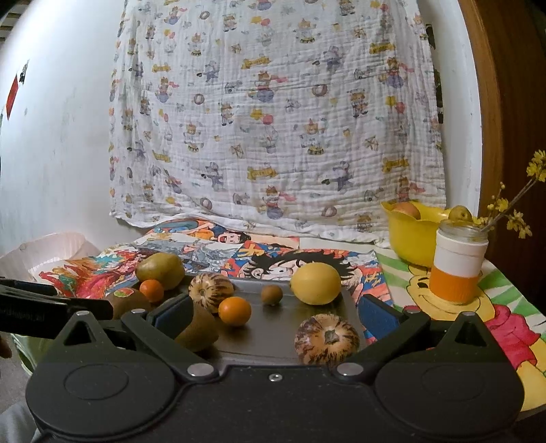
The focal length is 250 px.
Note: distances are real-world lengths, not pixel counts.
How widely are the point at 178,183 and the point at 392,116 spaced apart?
1.854ft

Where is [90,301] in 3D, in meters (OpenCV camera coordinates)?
(-0.131, 0.047, 0.141)

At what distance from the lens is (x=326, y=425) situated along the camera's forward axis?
3.7 cm

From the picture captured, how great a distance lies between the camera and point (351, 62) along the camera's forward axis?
1.545 ft

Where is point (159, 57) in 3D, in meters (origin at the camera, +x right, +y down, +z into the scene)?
(-0.364, -0.556, 0.589)

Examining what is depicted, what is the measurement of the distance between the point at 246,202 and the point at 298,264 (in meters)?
0.245

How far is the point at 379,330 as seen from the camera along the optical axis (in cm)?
10.6

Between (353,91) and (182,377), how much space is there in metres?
0.601

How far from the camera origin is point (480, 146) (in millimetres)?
418

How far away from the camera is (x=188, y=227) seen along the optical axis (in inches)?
24.45

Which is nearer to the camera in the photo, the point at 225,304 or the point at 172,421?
the point at 172,421

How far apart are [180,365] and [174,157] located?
694mm

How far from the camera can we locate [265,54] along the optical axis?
51.5cm

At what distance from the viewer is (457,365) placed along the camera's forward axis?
46mm

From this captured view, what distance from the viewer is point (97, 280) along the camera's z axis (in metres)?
0.337

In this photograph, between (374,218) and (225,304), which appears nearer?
(225,304)

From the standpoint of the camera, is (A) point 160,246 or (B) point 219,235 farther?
(B) point 219,235
